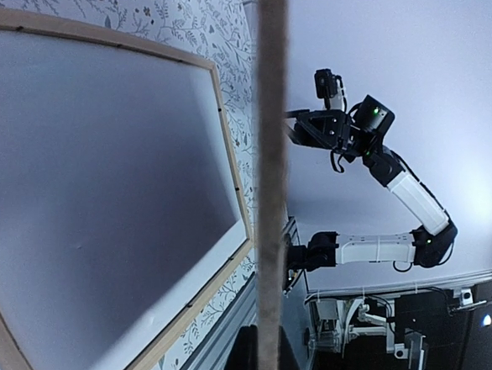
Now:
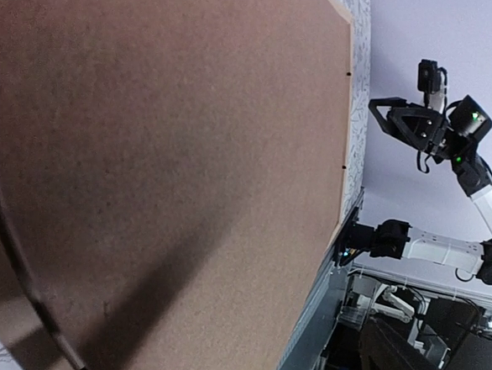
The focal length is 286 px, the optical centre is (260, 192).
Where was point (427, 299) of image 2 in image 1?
[391, 301]
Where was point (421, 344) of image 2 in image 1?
[402, 345]
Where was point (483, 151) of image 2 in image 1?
[390, 147]
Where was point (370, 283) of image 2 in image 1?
[331, 304]
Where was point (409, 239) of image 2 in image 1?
[337, 245]
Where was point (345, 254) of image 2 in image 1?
[289, 279]
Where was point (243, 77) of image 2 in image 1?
[104, 119]
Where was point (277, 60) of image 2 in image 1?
[134, 107]
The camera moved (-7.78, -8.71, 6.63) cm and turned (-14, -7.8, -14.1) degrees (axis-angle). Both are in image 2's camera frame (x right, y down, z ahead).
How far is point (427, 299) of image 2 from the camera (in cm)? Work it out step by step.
In image 1: (391, 301)
Lens distortion: too large to triangulate
Estimated depth ≈ 80.0 cm
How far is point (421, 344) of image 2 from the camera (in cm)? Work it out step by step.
In image 1: (402, 345)
Lens distortion: too large to triangulate
Estimated depth ≈ 79.5 cm
